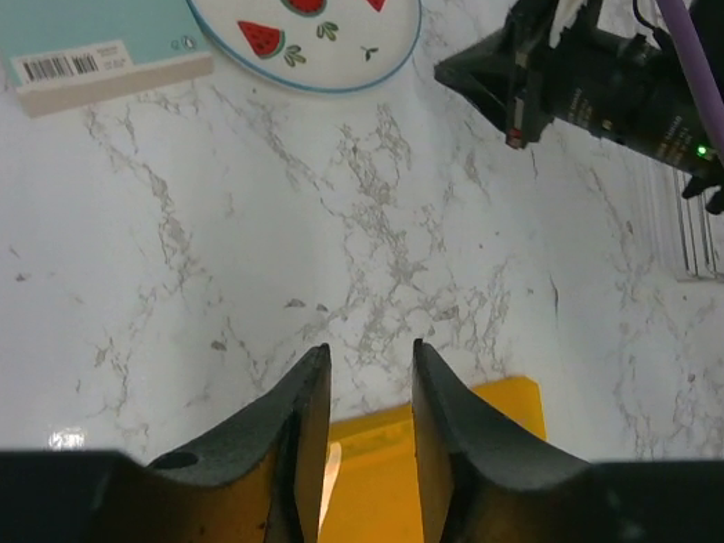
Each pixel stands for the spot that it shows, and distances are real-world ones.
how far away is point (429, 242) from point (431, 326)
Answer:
0.071 m
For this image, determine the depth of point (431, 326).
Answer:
0.434 m
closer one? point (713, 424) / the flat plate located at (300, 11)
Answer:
the flat plate located at (300, 11)
